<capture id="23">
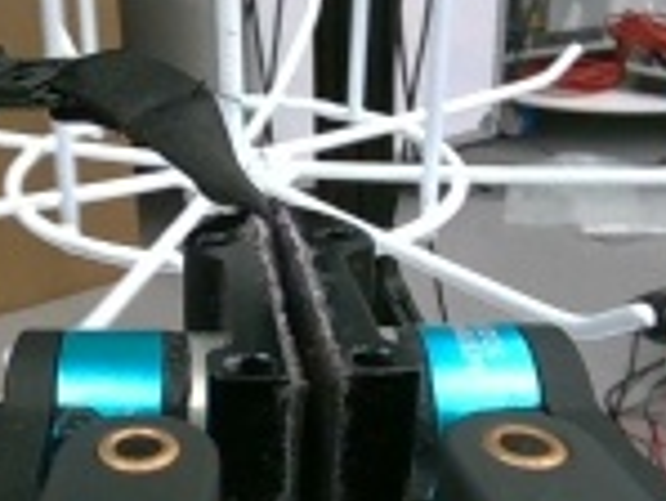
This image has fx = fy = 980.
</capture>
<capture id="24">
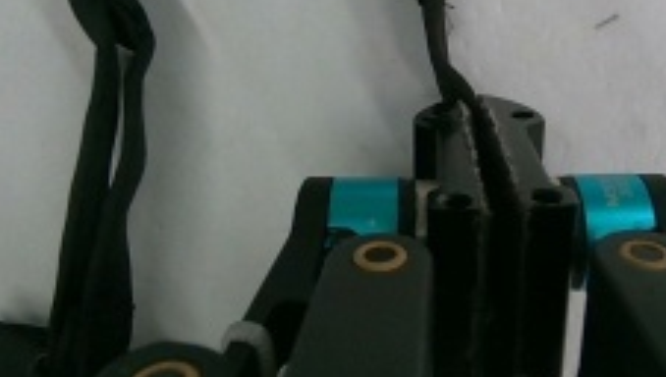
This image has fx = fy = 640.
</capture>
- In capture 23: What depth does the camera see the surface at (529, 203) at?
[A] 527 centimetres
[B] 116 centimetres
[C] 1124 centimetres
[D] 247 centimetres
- D
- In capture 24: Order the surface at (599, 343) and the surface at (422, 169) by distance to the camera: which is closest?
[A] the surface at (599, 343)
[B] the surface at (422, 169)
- A
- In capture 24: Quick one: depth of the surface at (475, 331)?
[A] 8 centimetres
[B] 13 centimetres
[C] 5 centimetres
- A
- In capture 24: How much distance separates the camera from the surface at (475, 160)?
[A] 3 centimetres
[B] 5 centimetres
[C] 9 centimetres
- C
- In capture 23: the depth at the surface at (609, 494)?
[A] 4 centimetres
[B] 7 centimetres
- B
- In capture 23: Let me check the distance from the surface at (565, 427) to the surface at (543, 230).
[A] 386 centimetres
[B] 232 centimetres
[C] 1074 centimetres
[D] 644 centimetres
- B
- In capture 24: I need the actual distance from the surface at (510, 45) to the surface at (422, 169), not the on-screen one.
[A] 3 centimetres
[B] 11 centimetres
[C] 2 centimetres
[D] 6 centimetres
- A
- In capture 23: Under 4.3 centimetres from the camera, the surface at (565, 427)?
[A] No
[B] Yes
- A
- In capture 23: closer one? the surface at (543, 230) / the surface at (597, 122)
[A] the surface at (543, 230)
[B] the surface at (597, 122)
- A
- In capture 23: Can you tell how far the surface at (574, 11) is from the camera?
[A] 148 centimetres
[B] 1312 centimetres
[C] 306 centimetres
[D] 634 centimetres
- C
